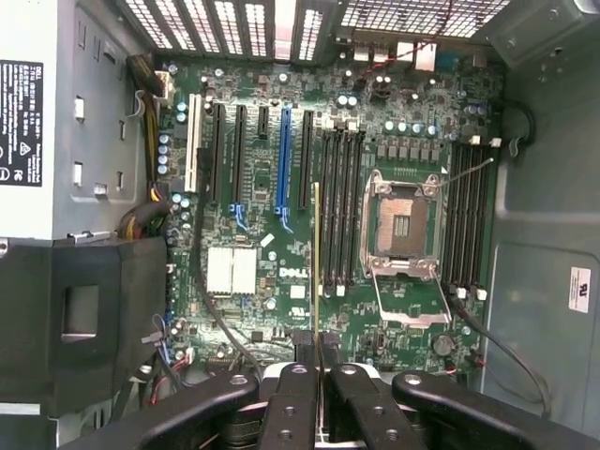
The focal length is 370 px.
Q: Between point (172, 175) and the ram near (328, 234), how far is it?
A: approx. 0.153 m
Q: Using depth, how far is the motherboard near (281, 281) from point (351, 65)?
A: approx. 0.212 m
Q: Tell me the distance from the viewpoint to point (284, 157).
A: approx. 0.339 m
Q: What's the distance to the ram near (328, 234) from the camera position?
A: approx. 0.347 m
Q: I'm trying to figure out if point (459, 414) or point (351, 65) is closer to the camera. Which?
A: point (459, 414)
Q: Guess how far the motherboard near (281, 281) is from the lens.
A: approx. 0.350 m
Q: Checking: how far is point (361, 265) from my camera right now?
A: approx. 0.353 m
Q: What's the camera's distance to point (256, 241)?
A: approx. 0.347 m
